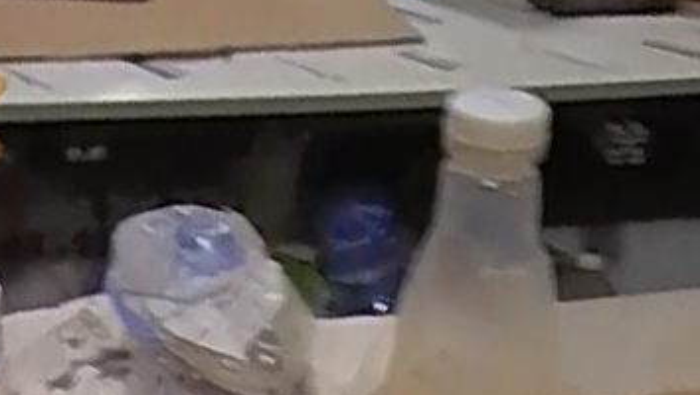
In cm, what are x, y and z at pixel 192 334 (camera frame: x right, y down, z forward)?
(-7.7, 6.7, 58.4)

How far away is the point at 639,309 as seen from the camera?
792 mm

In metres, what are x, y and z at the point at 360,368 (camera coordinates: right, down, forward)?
(0.006, 0.099, 0.692)

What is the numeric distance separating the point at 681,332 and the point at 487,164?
0.344 metres

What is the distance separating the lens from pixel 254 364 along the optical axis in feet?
1.933

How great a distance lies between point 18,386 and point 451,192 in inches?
13.05

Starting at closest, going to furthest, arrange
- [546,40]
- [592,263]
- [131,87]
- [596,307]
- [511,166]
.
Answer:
[511,166], [596,307], [131,87], [546,40], [592,263]

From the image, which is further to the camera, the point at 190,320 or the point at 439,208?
the point at 190,320

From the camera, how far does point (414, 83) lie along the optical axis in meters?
1.355

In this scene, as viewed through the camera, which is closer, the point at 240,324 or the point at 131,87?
the point at 240,324

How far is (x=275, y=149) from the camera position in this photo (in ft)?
5.208

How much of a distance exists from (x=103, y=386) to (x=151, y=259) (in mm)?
103

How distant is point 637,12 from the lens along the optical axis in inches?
62.11

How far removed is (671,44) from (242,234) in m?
1.055

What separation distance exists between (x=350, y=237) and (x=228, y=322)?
105.0 cm

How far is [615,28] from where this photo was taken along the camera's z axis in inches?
61.97

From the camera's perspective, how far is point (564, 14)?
169.3 centimetres

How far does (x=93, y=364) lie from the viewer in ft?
2.294

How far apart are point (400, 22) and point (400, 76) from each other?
33.9cm

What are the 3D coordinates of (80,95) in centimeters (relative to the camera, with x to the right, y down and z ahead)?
(-30.8, -11.6, 136.8)

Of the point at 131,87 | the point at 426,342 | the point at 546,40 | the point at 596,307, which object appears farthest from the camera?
the point at 546,40

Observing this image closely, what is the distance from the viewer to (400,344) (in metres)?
0.554

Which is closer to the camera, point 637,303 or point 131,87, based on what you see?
point 637,303
